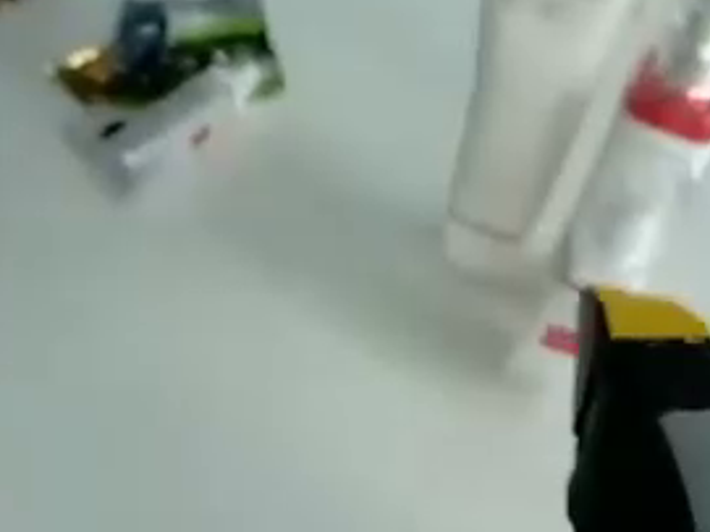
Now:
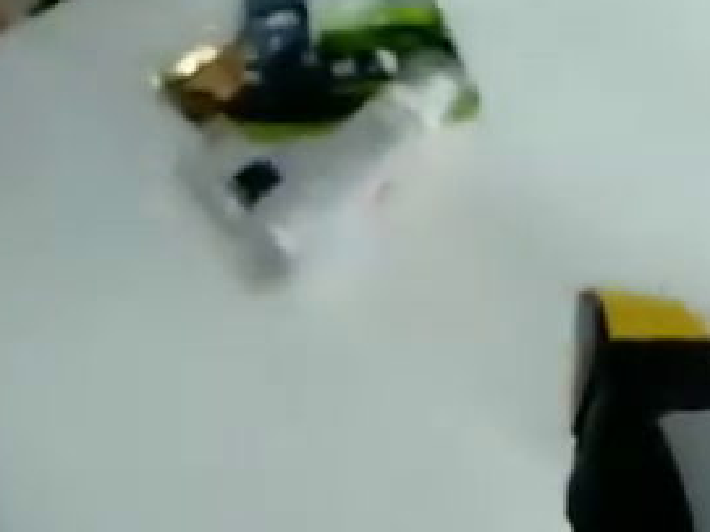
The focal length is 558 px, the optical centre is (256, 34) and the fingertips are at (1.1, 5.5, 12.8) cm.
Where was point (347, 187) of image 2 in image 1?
[172, 127]
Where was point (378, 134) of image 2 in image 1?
[198, 100]
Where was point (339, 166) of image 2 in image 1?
[168, 115]
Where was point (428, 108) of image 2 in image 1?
[239, 85]
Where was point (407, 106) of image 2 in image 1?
[224, 82]
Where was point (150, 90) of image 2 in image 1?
[46, 76]
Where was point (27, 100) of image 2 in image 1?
out of view
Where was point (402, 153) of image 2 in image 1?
[215, 113]
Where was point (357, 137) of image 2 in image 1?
[182, 101]
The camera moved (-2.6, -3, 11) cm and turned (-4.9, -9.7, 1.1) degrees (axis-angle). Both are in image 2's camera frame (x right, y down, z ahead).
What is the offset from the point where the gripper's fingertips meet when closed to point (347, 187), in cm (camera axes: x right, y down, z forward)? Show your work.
In image 1: (172, 127)
Lens distortion: small
With the camera's turn undone = (172, 127) rotated by (4.9, 9.7, -1.1) degrees = (269, 78)
Shift in y = 78 - 187 = -109 px
Pixels from centre = 78 - 34 = 44 px
Depth = (focal length · move down - pixels from centre · move ahead) / shift = (558 · (-3) - 44 · 11) / (-109) = (-1674 - 484) / (-109) = -2158 / (-109) = 19.8 cm
Right of the camera ≈ 3.3 cm
Down from the camera ≈ 5.6 cm
Offset = (right, down, depth) - fingertips = (3.3, 5.6, 19.8) - (1.1, 5.5, 12.8) = (2.2, 0.1, 7.0) cm
Would closing now pinch that exact spot? no
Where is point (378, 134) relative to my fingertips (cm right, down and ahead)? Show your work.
In image 1: (198, 100)
Lens distortion: small
With the camera's turn undone = (198, 100) rotated by (4.9, 9.7, -1.1) degrees = (294, 52)
Shift in x = 294 - 378 = -84 px
Pixels from centre = 294 - 256 = 38 px
Depth = (focal length · move right - pixels from centre · move ahead) / shift = (558 · (-2.6) - 38 · 11) / (-84) = (-1450.8 - 418) / (-84) = -1868.8 / (-84) = 22.2 cm
Right of the camera ≈ 5.0 cm
Down from the camera ≈ 4.1 cm
Offset = (right, down, depth) - fingertips = (5.0, 4.1, 22.2) - (1.1, 5.5, 12.8) = (3.9, -1.4, 9.4) cm
Would closing now pinch that exact spot? no
